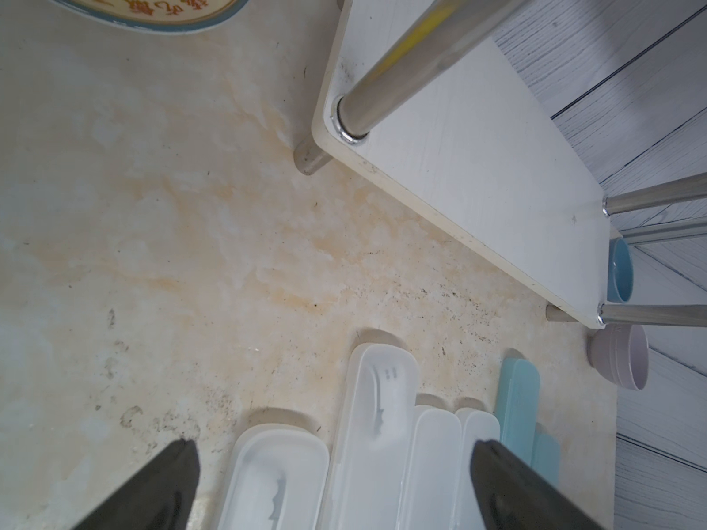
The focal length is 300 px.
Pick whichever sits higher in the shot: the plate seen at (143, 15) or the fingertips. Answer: the plate seen at (143, 15)
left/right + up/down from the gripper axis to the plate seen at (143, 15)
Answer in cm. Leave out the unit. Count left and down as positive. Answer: [+10.8, -14.0]
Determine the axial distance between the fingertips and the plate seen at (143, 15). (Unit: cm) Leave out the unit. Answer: 16.2
